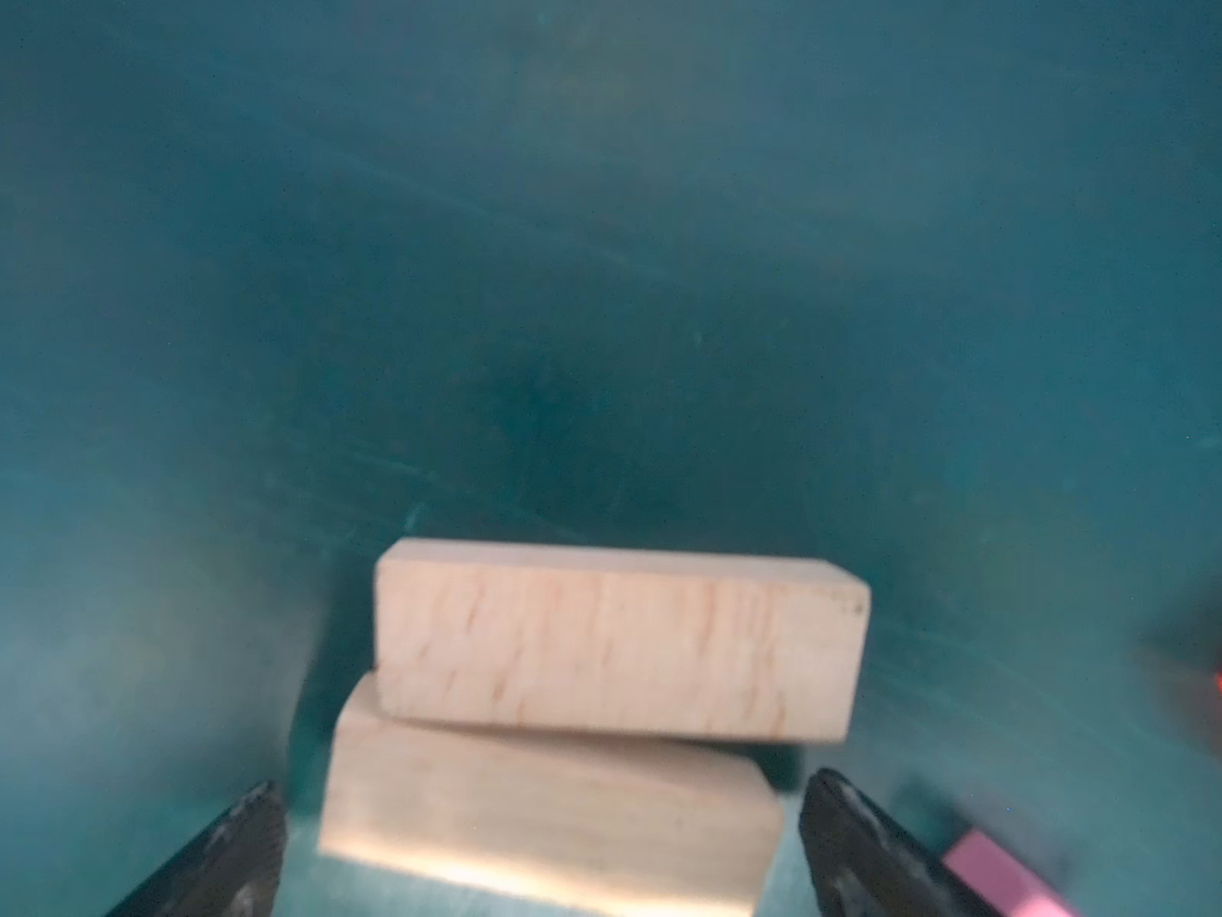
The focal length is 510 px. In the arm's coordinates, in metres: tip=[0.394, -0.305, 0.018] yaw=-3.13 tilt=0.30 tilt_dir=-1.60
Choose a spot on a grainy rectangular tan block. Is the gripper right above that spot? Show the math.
Grainy rectangular tan block: at (515, 826)
Where the gripper would land: (538, 793)
Error right in the image ≈ -0.004 m
Error up in the image ≈ 0.002 m
Image right, in the arm's axes = (cos(yaw), sin(yaw)) = (cos(-3.13), sin(-3.13)) = (-1.000, -0.012)
Image up, in the arm's axes = (-sin(yaw), cos(yaw)) = (0.012, -1.000)
Move = error right · image right + error up · image up = -0.004 · (-1.000, -0.012) + 0.002 · (0.012, -1.000) = (0.004, -0.002) m
New position = tip + move = (0.394, -0.305) + (0.004, -0.002) = (0.398, -0.307) m
Distance to move = √(0.004² + (-0.002)²) = 0.004 m
Lined up (within 0.02 m)? 0.004 < 0.02, so yes
